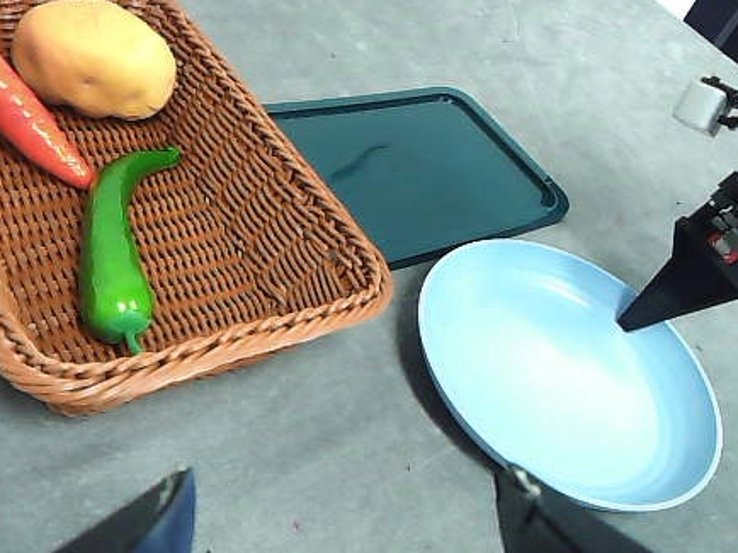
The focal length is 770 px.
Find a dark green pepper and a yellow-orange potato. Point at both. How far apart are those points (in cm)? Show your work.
Dark green pepper: pixel (113, 240), depth ≈ 37.4 cm
Yellow-orange potato: pixel (96, 57), depth ≈ 43.0 cm
Gap across the image ≈ 11.2 cm
Depth gap = 43.0 − 37.4 = 5.6 cm
Distance = √(gap across the image² + depth gap²) = √(11.2² + 5.6²) = 12.5 cm
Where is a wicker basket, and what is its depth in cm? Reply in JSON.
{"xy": [340, 288], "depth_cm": 40.2}
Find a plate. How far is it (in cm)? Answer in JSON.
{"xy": [558, 383], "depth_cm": 47.9}
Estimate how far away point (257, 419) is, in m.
0.385
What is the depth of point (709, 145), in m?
0.785
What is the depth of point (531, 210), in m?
0.589
